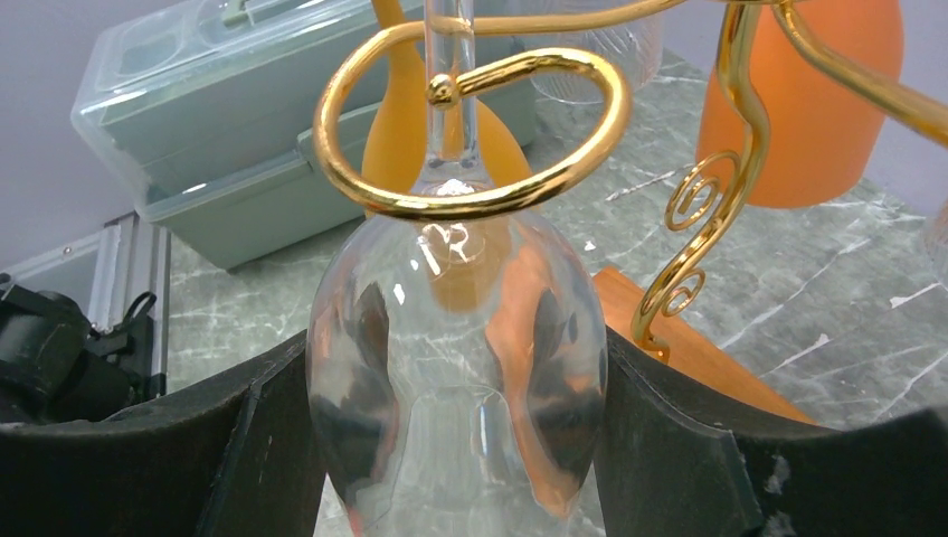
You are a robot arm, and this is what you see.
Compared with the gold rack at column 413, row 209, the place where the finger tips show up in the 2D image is lower.
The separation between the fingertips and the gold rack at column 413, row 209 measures 8.7 centimeters.
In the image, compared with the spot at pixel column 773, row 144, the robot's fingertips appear lower.
